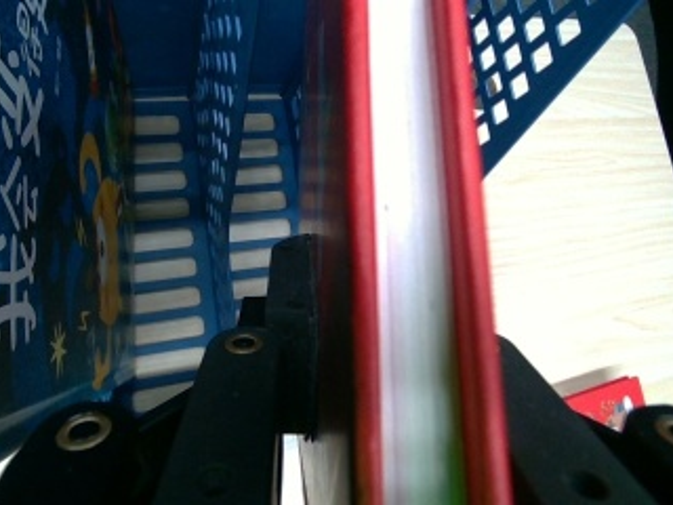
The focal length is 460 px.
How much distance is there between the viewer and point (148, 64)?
1.064 ft

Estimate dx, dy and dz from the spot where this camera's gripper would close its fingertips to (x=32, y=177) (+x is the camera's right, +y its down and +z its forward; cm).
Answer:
(-9.0, -3.0, 1.4)

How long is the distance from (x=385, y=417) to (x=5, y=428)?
0.110m

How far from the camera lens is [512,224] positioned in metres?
0.471

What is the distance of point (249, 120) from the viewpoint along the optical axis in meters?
0.392

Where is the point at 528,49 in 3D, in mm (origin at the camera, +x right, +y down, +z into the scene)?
(105, -112, 260)

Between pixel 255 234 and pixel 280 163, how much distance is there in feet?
0.224

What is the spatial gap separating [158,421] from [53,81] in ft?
0.454

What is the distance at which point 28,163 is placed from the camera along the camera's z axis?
4.92 inches

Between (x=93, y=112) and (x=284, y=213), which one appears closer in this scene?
(x=93, y=112)

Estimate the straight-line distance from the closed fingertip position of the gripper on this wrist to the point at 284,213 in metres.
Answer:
0.282

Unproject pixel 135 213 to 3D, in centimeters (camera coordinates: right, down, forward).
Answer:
(-15.8, -3.1, 34.5)

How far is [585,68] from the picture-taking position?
54.5 centimetres

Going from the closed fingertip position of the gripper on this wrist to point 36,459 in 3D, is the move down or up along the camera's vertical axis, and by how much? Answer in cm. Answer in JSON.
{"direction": "down", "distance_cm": 1.8}

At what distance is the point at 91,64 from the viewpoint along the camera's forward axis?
203 mm

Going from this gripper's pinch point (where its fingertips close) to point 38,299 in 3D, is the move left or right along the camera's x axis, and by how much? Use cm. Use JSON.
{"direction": "left", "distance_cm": 9.0}

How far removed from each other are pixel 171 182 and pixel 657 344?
20.32 inches

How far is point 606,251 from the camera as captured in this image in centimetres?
50.7

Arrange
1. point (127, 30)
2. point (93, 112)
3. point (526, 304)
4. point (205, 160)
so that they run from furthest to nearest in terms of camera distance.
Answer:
point (526, 304) > point (205, 160) > point (127, 30) > point (93, 112)

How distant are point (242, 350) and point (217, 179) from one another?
8.65 inches

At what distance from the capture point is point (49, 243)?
5.59 inches

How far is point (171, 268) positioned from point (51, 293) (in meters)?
0.210

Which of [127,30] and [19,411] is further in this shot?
[127,30]

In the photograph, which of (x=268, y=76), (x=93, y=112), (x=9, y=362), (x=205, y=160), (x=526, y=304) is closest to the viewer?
(x=9, y=362)

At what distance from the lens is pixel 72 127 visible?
17.0 cm

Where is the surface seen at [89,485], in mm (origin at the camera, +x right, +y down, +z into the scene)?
(-29, 27, 50)
